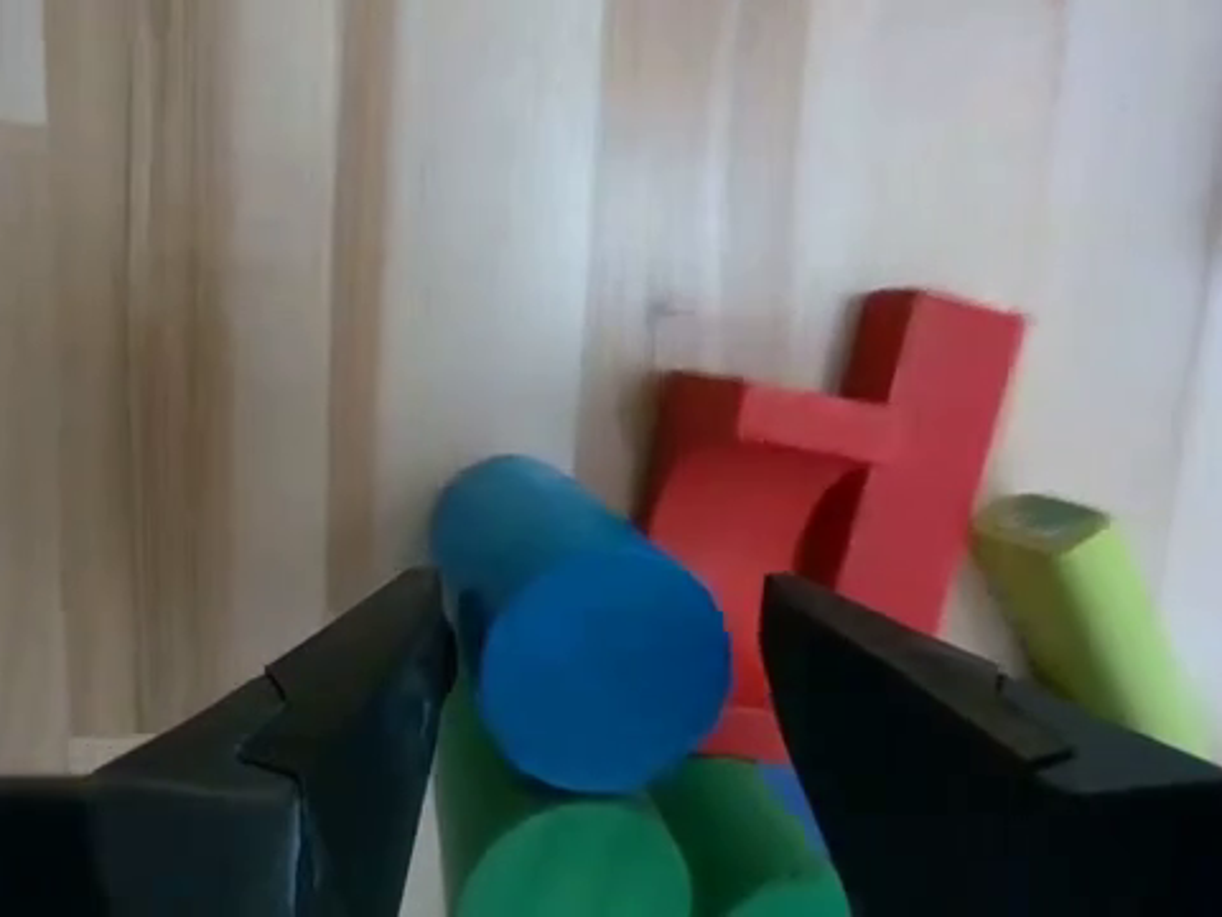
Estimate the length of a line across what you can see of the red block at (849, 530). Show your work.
True span ≈ 5.8 cm
Edges: (652, 476), (957, 560)
Span in pixels = √((957 - 652)² + (560 - 476)²) = 316 px
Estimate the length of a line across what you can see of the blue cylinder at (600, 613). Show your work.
True span ≈ 2.8 cm
Edges: (467, 652), (702, 584)
Span in pixels = √((702 - 467)² + (652 - 584)²) = 245 px
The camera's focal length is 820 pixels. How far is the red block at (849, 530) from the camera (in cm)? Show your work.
Depth = focal length × true span / span in pixels = 820 × 5.8 / 316 = 15.1 cm
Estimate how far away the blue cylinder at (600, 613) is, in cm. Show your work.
Depth = focal length × true span / span in pixels = 820 × 2.8 / 245 = 9.4 cm
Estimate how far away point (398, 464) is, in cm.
14.3
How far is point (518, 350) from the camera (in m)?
0.143
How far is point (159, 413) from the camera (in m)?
0.134
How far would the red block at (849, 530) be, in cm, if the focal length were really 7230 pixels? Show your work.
Depth = focal length × true span / span in pixels = 7230 × 5.8 / 316 = 132.7 cm
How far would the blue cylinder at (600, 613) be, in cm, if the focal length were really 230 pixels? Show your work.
Depth = focal length × true span / span in pixels = 230 × 2.8 / 245 = 2.6 cm
